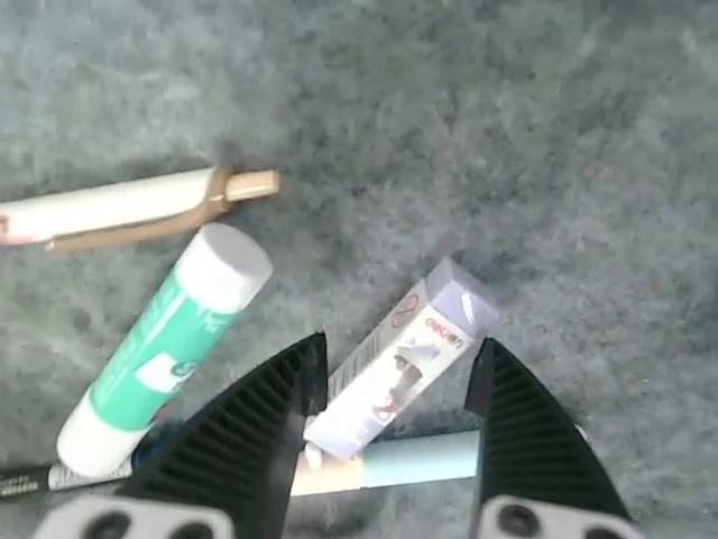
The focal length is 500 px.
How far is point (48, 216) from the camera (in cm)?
12.1
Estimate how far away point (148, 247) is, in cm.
13.4
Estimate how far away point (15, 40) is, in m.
0.12
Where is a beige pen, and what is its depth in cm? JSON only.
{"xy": [123, 208], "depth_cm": 12.0}
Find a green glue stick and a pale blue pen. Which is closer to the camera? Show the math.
Green glue stick: at (168, 337), depth ~ 12.2 cm
Pale blue pen: at (394, 463), depth ~ 14.5 cm
Compare the depths: 12.2 < 14.5
Answer: green glue stick
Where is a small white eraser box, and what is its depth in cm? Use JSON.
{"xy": [403, 361], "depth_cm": 12.4}
